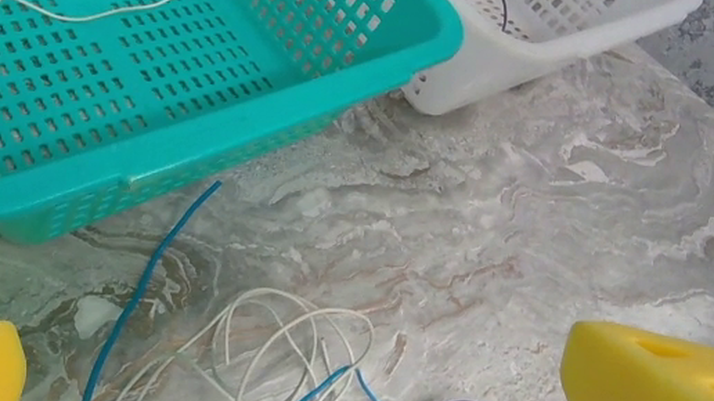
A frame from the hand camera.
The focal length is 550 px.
fingertips to the teal basket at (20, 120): 24.2 cm
